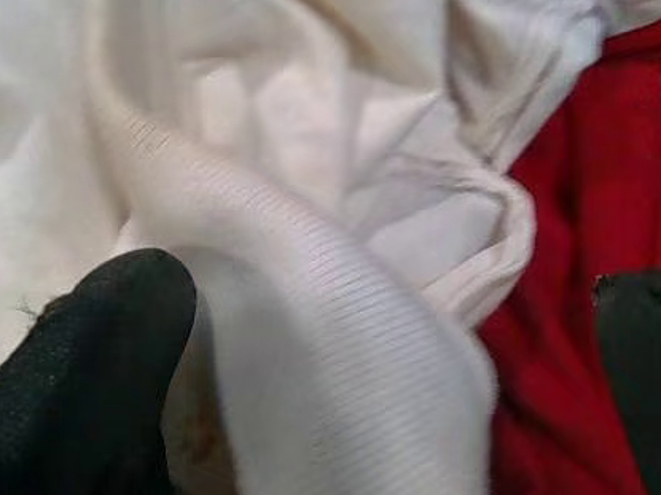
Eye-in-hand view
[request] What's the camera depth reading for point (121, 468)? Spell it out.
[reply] eight centimetres
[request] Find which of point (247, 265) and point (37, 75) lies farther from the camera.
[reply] point (37, 75)
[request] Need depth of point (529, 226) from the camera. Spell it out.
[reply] fourteen centimetres
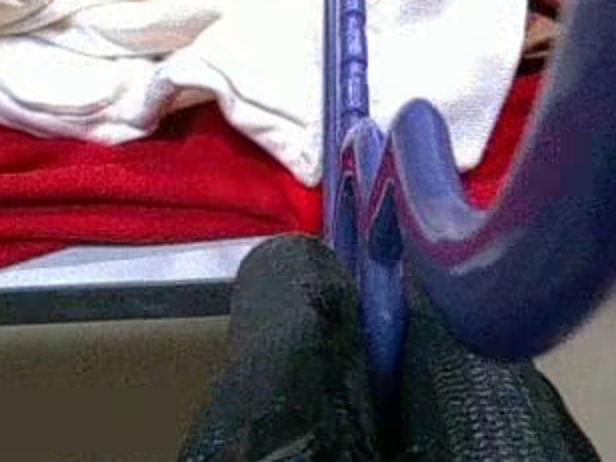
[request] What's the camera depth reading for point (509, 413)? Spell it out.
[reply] six centimetres
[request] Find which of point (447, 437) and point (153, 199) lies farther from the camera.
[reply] point (153, 199)
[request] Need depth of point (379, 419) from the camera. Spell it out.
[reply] seven centimetres
